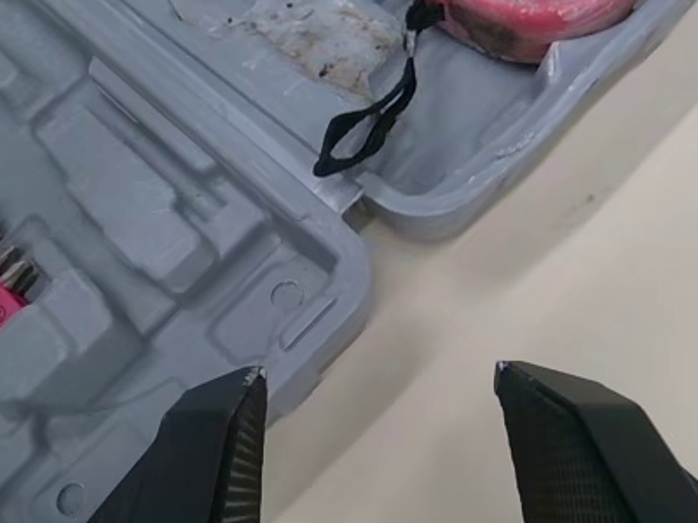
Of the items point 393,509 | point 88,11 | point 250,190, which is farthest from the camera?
point 88,11

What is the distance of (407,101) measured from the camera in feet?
0.56

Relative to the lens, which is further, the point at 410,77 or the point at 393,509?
the point at 410,77

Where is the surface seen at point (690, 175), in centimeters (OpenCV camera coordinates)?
(8.4, -2.1, 17.4)

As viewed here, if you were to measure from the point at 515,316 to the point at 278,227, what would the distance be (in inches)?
2.41

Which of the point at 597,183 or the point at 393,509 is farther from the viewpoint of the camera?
the point at 597,183

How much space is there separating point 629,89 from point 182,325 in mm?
131

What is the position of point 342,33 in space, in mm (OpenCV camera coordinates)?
(-2, -64, 199)

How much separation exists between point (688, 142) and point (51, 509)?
0.587 ft

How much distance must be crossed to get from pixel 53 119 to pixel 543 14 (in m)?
0.14

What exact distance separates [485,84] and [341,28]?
45 mm

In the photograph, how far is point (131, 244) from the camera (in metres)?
0.17

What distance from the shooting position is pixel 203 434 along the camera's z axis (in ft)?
0.24

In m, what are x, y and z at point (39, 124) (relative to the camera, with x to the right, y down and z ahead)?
(-0.092, -0.041, 0.203)

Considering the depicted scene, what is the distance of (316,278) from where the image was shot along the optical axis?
164 mm

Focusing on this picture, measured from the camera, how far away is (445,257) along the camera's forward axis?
17.4 centimetres

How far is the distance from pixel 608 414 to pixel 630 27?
0.12 m

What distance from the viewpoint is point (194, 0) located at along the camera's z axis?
8.52 inches

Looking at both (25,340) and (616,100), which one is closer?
(25,340)

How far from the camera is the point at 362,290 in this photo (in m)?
0.15

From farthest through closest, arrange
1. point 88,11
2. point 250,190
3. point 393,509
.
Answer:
point 88,11 → point 250,190 → point 393,509

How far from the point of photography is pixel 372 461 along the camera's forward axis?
155 millimetres

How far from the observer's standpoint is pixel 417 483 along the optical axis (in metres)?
0.15
